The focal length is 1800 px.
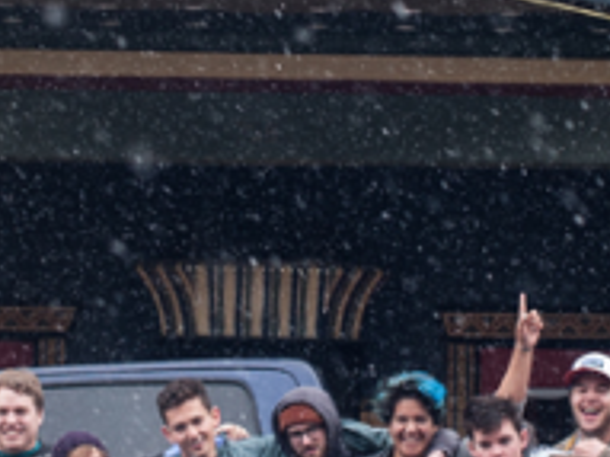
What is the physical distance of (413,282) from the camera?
13.2 metres

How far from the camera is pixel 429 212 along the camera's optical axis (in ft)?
43.5

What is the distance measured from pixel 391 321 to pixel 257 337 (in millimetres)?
1020

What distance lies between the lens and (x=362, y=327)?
1318 cm

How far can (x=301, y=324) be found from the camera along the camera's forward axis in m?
12.9

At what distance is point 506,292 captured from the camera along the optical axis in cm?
1323

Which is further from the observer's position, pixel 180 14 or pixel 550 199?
pixel 550 199

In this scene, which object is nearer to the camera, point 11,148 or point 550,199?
point 11,148

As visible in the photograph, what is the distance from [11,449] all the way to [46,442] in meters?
0.75

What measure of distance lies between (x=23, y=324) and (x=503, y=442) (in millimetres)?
7210

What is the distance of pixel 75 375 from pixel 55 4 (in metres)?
4.04

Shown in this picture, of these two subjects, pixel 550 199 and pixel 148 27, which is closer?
pixel 148 27

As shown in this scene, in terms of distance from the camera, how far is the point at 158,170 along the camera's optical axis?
12.9 meters

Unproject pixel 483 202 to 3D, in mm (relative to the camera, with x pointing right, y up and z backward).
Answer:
(1287, 186, -13311)

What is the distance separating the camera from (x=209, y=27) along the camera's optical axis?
11308 millimetres

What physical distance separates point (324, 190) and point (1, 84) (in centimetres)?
289

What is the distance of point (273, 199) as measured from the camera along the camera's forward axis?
1314 centimetres

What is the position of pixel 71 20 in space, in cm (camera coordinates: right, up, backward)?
(-145, 130, -1115)

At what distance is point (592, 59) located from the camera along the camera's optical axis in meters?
11.6

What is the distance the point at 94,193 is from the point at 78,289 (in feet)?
2.33

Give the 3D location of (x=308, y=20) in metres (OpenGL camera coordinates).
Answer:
(0.02, 1.30, -11.35)
